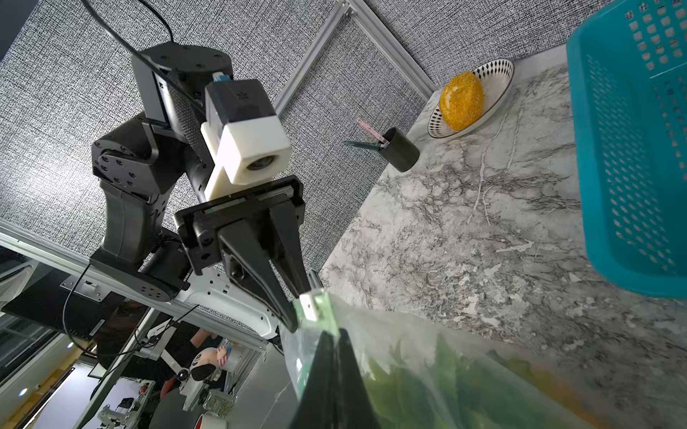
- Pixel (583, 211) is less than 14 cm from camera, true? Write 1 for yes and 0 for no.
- 0
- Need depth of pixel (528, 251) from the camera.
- 33.4 cm
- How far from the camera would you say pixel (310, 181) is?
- 83.7 cm
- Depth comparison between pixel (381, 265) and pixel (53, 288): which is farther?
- pixel (53, 288)
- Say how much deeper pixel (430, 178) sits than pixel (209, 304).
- 15.7 cm
